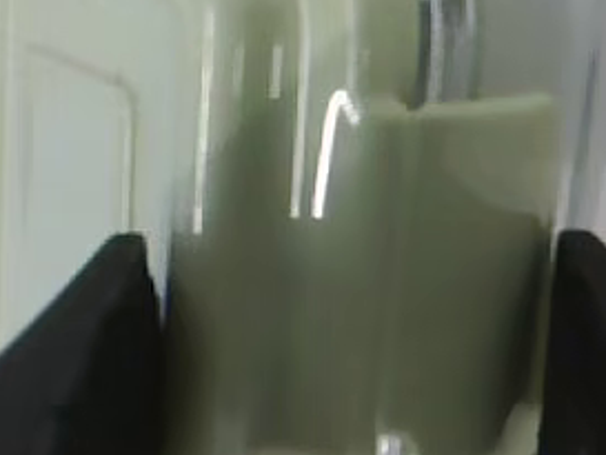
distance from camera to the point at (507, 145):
109 millimeters
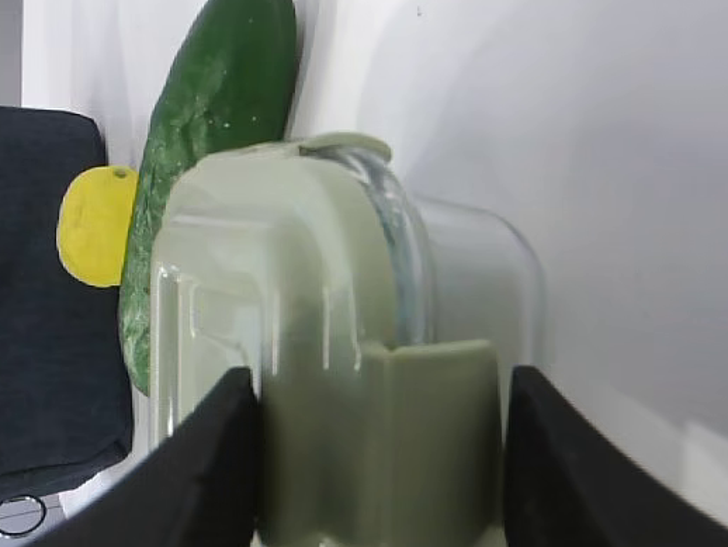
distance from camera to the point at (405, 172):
192 millimeters
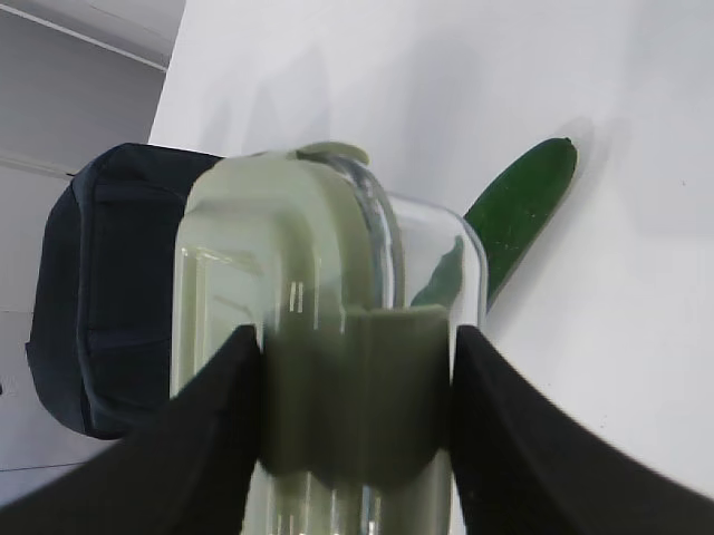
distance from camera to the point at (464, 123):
410 millimeters
